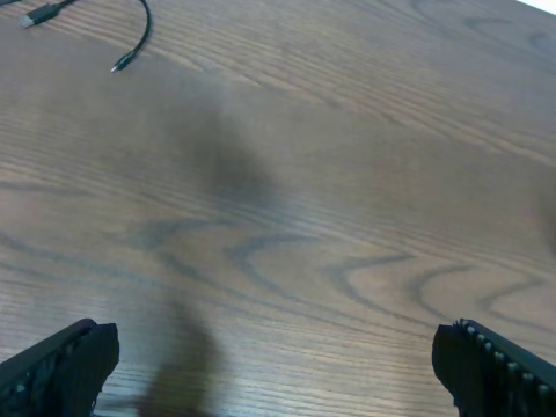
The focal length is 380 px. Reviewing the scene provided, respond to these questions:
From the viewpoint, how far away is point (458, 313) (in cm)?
43.4

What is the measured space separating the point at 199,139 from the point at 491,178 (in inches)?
15.69

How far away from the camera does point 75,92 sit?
1.322 feet

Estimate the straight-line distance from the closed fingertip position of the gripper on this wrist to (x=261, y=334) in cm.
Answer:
28.9

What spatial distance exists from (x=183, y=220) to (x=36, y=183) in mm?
144

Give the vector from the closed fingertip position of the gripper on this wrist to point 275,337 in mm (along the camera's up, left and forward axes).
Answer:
(-94, 2, 276)

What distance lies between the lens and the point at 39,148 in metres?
0.373

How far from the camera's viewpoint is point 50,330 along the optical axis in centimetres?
32.5

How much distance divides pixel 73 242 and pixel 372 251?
0.311m

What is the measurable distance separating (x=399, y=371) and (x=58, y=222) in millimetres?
372

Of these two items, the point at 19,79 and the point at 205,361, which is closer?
the point at 205,361

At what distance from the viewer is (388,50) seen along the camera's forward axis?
55.2cm

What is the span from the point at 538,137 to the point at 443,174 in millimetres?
206

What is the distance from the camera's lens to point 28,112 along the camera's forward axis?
38.2cm

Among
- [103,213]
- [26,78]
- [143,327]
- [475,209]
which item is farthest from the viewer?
[475,209]

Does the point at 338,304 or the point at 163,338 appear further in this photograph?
the point at 338,304

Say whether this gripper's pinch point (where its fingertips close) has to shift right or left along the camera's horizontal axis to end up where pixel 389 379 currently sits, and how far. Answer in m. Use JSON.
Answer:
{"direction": "right", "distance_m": 0.117}

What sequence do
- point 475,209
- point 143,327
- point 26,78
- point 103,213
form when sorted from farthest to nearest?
point 475,209
point 26,78
point 103,213
point 143,327

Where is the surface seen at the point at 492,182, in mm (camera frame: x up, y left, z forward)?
(36, -298, 518)

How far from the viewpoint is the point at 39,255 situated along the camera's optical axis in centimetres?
34.2

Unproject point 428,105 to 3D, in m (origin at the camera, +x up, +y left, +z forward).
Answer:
(0.146, -0.214, 0.534)

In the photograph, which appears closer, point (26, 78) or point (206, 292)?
point (206, 292)

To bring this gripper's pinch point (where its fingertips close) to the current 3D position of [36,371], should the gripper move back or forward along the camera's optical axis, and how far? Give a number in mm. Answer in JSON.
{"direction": "back", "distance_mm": 23}

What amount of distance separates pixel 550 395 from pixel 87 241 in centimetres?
37.0

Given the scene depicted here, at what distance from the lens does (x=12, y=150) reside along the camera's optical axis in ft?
1.202

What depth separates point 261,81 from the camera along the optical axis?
47.1 cm

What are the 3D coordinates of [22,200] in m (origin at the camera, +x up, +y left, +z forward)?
(0.007, 0.241, 0.353)
